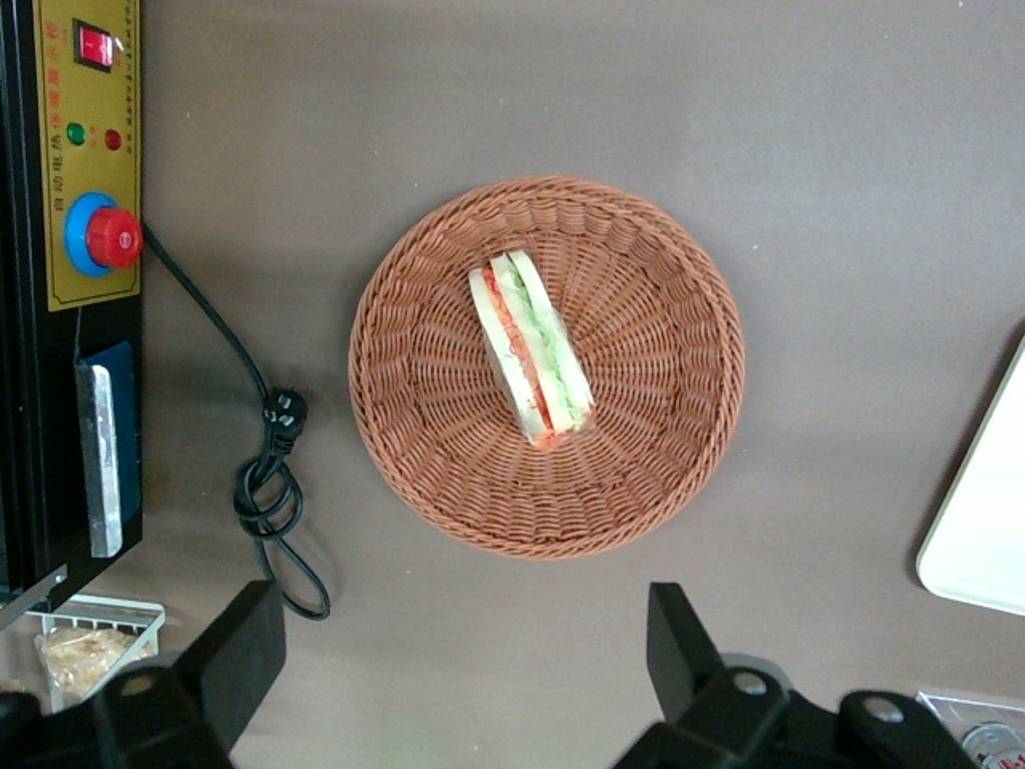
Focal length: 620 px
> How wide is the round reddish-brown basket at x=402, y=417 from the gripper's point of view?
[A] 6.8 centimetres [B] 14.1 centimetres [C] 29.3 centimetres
C
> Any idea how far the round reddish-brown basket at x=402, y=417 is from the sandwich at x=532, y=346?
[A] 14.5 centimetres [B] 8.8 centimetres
A
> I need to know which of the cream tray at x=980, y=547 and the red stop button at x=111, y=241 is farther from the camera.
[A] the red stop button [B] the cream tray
B
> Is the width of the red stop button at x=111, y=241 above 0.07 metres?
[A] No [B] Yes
A
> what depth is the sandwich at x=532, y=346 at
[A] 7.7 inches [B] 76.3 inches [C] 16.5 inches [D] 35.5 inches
C
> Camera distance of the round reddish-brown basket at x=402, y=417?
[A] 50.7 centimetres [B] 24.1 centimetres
A
